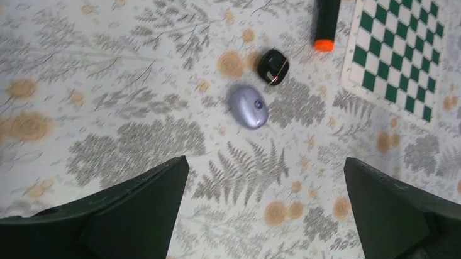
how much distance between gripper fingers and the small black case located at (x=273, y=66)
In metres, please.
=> 0.27
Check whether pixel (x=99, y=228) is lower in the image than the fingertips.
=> yes
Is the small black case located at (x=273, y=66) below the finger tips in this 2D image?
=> no
